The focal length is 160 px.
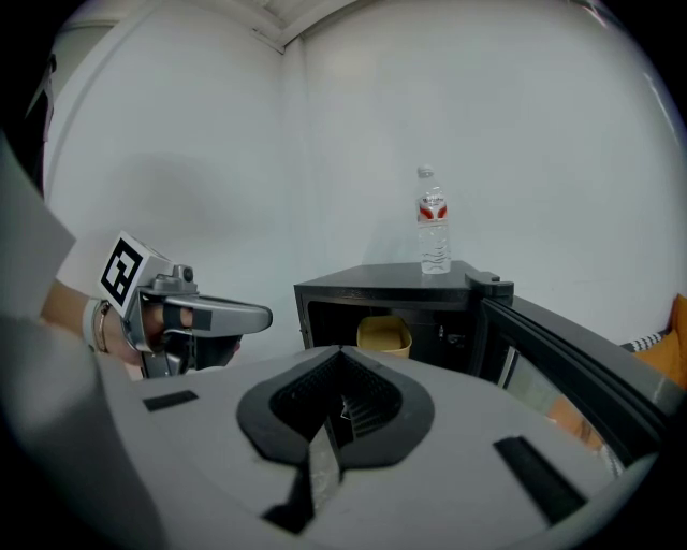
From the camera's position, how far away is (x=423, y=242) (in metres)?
0.310

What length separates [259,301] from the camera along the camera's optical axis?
602 millimetres

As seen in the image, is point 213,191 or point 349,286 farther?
point 213,191

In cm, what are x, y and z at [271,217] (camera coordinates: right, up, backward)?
(-31.9, 23.6, -65.4)

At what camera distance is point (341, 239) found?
67.1 cm

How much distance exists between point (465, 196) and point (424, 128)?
0.279m

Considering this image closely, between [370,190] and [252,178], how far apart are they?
0.490 metres

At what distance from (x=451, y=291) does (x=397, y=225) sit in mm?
398

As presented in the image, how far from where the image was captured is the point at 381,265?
1.798 ft

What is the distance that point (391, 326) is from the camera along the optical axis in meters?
0.425

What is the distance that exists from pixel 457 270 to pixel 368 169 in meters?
0.486

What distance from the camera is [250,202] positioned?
0.572m

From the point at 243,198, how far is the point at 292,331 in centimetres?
62.0

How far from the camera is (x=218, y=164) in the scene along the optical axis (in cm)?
44.7

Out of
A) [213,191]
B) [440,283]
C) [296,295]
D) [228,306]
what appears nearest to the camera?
[228,306]

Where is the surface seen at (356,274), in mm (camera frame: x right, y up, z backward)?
(34, -7, -419)

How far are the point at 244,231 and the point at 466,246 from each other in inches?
30.92

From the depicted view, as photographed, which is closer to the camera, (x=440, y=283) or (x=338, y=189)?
(x=440, y=283)

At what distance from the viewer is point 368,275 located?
38.7 cm

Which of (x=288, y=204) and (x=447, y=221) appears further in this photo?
(x=288, y=204)

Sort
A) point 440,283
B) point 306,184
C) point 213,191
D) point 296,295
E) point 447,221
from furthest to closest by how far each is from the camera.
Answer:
point 306,184 > point 213,191 > point 296,295 > point 447,221 > point 440,283

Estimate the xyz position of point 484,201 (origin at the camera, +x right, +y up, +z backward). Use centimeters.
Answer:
(43.6, 21.8, -38.5)

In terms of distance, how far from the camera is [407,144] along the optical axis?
1.523 ft
